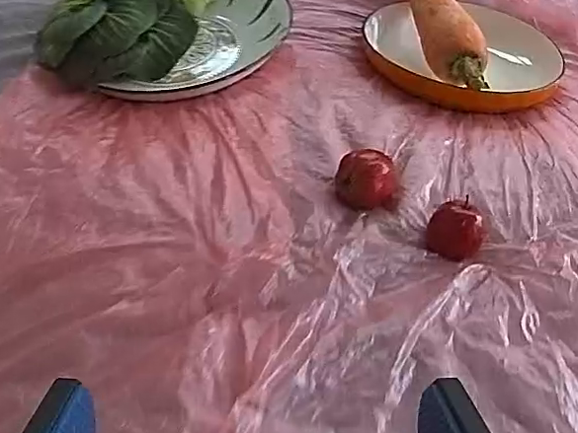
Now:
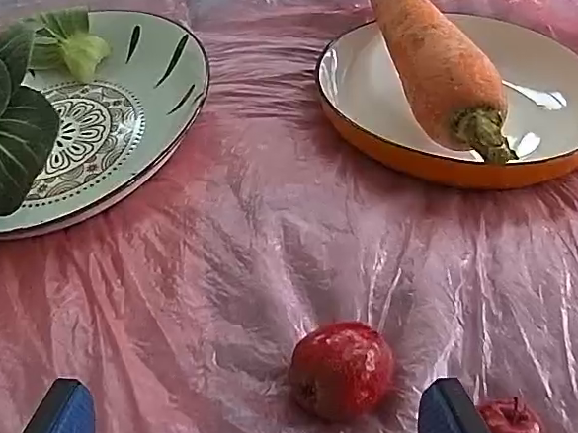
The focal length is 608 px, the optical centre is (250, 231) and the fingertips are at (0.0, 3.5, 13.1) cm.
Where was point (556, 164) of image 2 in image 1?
[516, 97]
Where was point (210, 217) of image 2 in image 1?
[289, 98]
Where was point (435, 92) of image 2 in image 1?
[440, 42]
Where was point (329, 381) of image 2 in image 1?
[359, 176]
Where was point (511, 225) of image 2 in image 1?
[481, 128]
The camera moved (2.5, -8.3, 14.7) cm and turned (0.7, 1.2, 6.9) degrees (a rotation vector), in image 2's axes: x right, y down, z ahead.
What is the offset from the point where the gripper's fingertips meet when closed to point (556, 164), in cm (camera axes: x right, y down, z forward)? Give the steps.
Match in image 1: (516, 97)
Lens distortion: too large to triangulate
Depth ≈ 26.8 cm
Right of the camera ≈ 14.9 cm
Down from the camera ≈ -3.3 cm
Offset = (right, down, depth) - fingertips = (14.9, -3.3, 26.8) - (0.0, 3.5, 13.1) = (14.9, -6.8, 13.7) cm
Is that point where the fingertips would close? no
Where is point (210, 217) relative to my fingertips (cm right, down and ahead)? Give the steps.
Match in image 1: (289, 98)
Lens distortion: small
Corrected for the turn = (289, 98) rotated by (-0.7, -1.2, -6.9) degrees = (260, 103)
Shift in y = 103 - 217 = -114 px
Pixels from centre = 103 - 231 = -128 px
Depth = (focal length * move down - pixels from centre * move ahead) / shift = (608 * (-8.3) - (-128) * 14.7) / (-114) = (-5046.4 - (-1881.6)) / (-114) = -3164.8 / (-114) = 27.8 cm
Right of the camera = (x - centre x) * depth / focal length = (210 - 250) * 27.8 / 608 = -1.8 cm
Down from the camera = (y - centre y) * depth / focal length = (217 - 231) * 27.8 / 608 = -0.6 cm
Offset = (right, down, depth) - fingertips = (-1.8, -0.6, 27.8) - (0.0, 3.5, 13.1) = (-1.8, -4.1, 14.7) cm
Is that point where the fingertips would close? no
